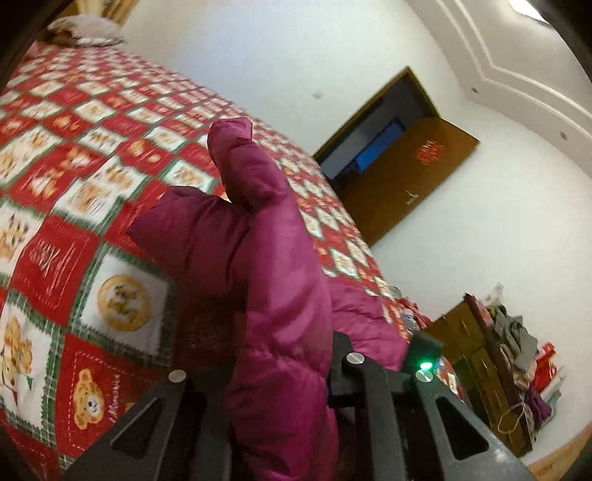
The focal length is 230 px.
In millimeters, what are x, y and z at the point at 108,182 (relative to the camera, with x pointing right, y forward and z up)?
(-237, 203, 91)

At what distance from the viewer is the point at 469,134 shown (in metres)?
1.675

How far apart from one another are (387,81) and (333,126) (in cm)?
82.4

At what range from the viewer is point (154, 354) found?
0.146 metres

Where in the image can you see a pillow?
(88, 31)

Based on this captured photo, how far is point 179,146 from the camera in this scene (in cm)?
37.5

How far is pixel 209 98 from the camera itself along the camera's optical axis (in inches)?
31.60

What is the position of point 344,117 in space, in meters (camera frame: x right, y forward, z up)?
(0.497, 2.068, 1.442)

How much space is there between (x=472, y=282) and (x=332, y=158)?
10.264ft

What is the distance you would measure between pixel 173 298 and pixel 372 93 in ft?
8.458

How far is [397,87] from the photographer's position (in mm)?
2092

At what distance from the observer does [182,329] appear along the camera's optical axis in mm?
180

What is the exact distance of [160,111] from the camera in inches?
16.30

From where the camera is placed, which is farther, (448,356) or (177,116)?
(448,356)

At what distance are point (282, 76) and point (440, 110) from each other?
1.935 m

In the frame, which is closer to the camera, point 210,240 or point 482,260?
point 210,240

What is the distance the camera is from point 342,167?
12.974ft

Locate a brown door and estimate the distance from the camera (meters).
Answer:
(407, 177), 2.237 meters

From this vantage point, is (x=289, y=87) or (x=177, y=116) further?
(x=289, y=87)
